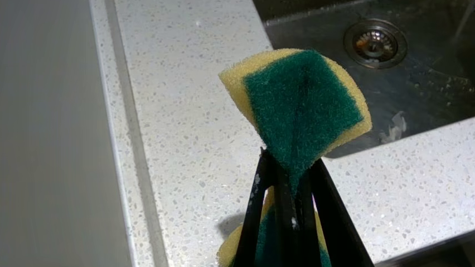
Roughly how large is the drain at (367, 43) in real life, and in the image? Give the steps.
True size ≈ 11.1 cm
Edge pixels: (344, 43), (406, 43)
Size in the image = 406 − 344 = 62 px
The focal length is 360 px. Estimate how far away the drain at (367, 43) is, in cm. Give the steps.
Distance from the camera = focal length × true size ÷ size in the image = 360 × 11.1 ÷ 62 = 64.5 cm
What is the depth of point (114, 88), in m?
0.286
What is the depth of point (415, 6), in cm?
68.7
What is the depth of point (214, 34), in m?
0.364
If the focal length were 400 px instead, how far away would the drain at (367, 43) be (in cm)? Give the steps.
Distance from the camera = focal length × true size ÷ size in the image = 400 × 11.1 ÷ 62 = 71.6 cm
